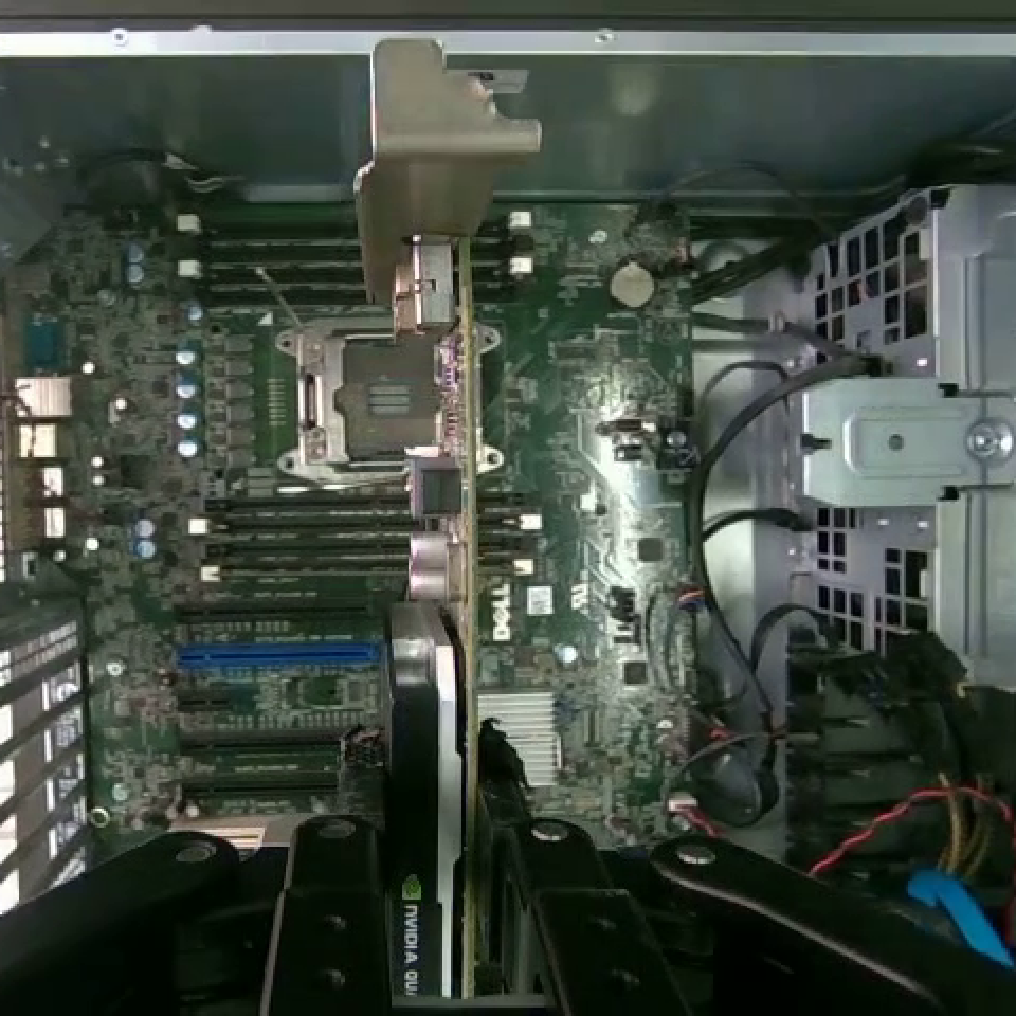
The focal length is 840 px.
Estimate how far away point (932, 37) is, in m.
0.24
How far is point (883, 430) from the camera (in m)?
0.31
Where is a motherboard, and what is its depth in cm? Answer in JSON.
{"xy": [229, 513], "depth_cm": 38.1}
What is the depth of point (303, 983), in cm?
7.3
